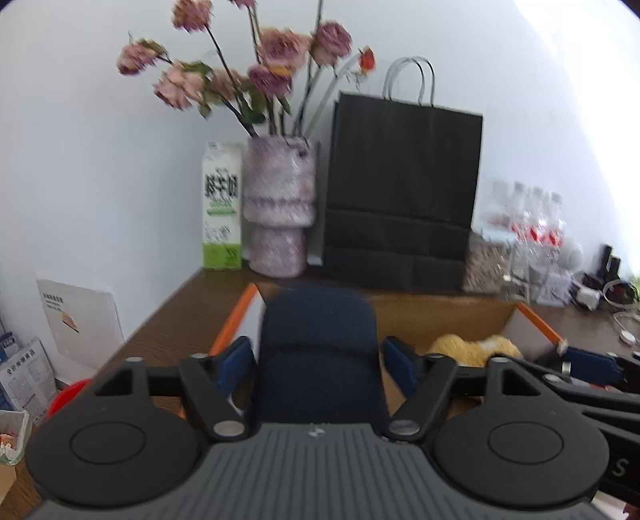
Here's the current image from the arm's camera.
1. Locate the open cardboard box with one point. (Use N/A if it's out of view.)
(439, 315)
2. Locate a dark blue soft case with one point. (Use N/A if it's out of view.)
(317, 319)
